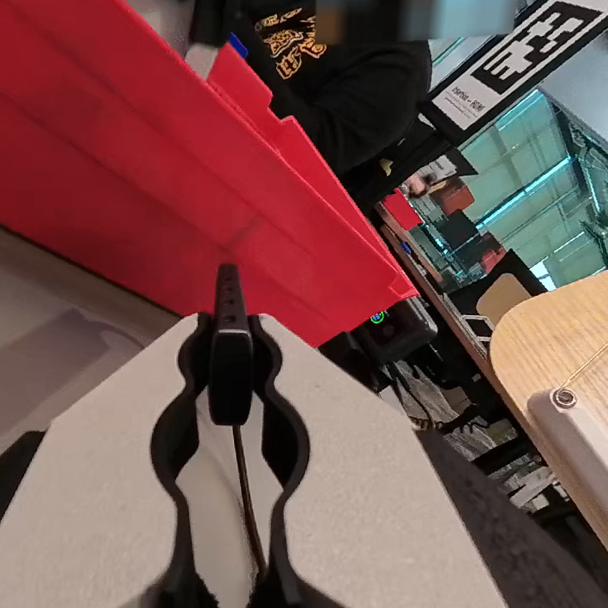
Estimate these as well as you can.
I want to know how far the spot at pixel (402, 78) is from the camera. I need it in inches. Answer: Approximately 48.6 in
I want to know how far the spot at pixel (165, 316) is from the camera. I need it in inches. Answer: Approximately 12.3 in
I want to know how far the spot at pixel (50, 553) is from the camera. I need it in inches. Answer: Approximately 2.6 in
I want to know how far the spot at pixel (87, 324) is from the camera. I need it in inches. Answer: Approximately 9.6 in
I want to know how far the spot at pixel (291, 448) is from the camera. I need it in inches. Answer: Approximately 3.8 in
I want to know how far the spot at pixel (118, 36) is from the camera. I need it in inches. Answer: Approximately 7.7 in
